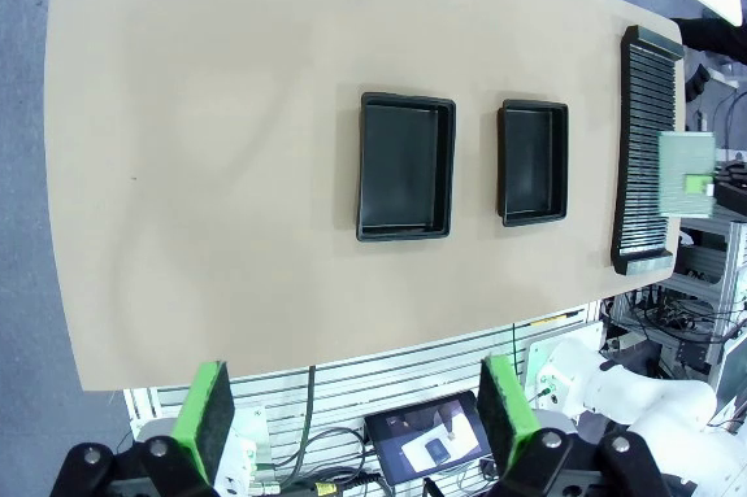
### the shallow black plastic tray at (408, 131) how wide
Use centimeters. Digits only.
12.7

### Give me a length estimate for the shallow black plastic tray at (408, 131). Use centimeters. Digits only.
18.9

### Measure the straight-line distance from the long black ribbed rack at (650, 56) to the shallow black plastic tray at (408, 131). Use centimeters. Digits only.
57.0

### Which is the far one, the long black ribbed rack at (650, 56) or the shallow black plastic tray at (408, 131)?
long black ribbed rack

